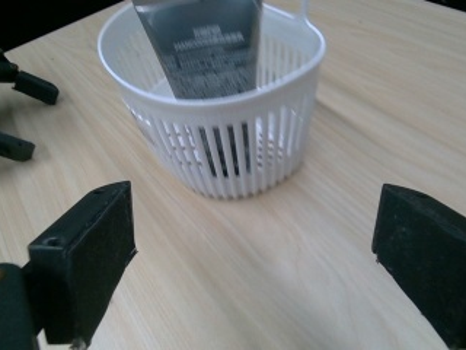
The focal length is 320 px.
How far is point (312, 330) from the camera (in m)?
0.18
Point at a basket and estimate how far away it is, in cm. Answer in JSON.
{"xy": [227, 139], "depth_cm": 18.7}
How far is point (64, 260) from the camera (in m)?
0.06
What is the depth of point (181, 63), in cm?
18.3
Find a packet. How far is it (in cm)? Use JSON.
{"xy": [201, 48], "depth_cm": 17.9}
